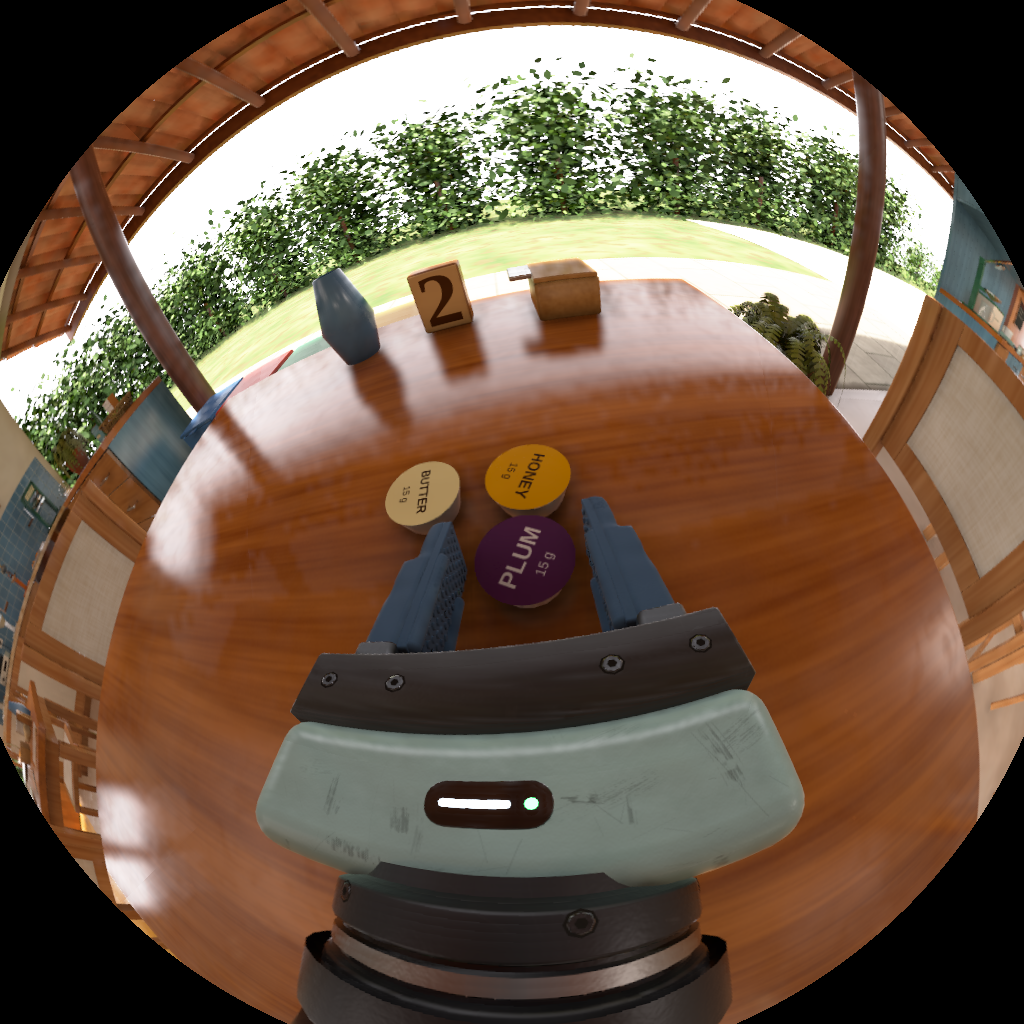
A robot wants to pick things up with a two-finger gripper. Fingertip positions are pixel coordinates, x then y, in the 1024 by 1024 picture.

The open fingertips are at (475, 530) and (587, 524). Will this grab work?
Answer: Yes

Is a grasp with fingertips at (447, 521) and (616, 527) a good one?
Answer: No

